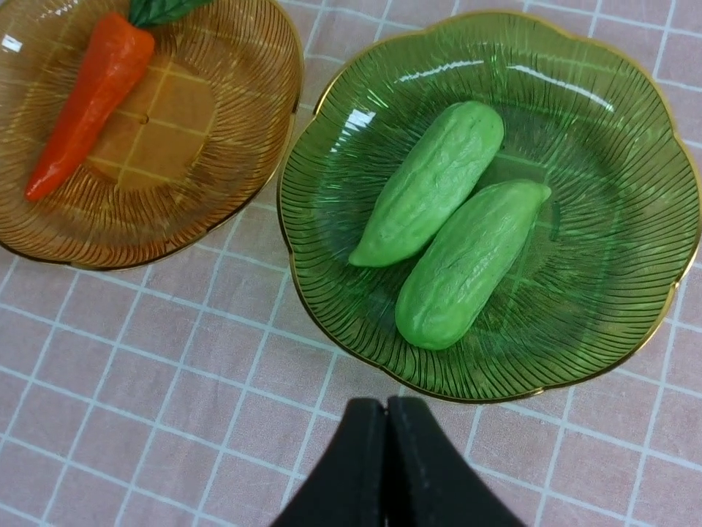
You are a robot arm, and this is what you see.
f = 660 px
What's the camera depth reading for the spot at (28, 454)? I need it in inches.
17.0 inches or so.
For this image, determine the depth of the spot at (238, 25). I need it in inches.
Approximately 19.0 inches.
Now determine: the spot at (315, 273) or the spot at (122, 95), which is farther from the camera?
The spot at (122, 95), I'd say.
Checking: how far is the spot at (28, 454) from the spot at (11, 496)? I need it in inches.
Roughly 1.1 inches.
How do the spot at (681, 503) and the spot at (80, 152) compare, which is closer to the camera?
The spot at (681, 503), by the look of it.
